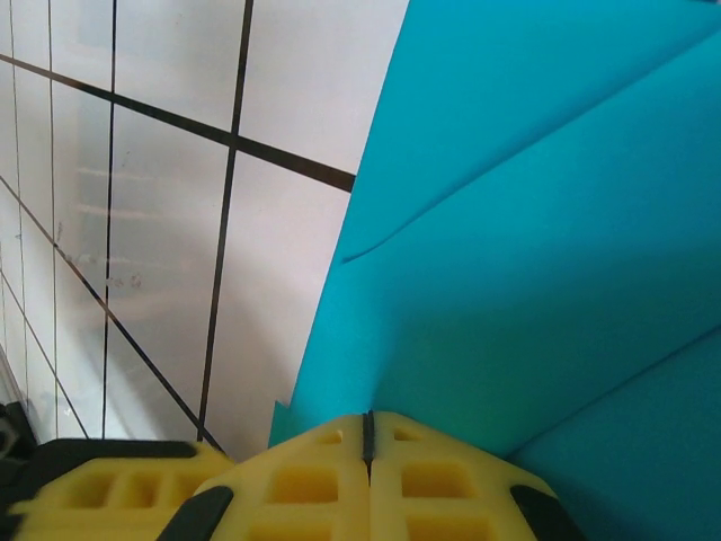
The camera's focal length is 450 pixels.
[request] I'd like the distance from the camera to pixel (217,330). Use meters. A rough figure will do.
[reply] 0.14 m
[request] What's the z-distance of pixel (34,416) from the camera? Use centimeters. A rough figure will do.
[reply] 40 cm
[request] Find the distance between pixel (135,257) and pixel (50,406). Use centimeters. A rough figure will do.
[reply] 24 cm
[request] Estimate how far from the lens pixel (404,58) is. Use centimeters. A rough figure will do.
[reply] 8 cm
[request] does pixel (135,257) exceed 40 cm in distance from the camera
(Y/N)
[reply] N
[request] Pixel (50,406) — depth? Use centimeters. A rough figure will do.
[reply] 34 cm
